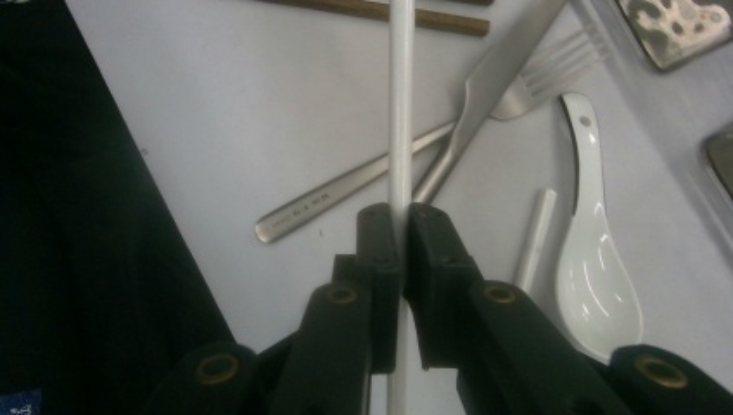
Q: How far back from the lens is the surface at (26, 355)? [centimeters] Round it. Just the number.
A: 18
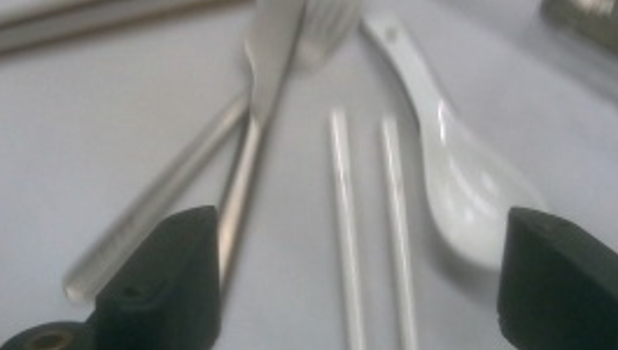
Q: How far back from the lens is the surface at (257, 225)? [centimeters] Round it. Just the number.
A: 21
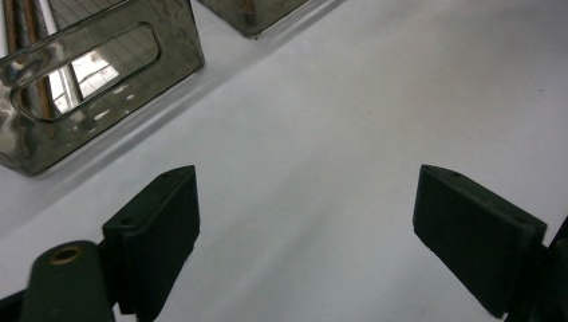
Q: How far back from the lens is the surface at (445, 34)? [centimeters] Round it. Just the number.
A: 26
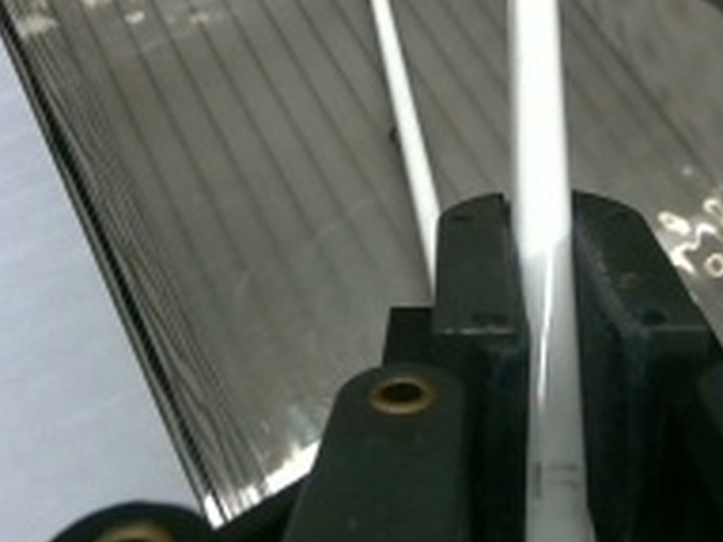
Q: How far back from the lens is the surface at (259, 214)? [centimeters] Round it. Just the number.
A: 24
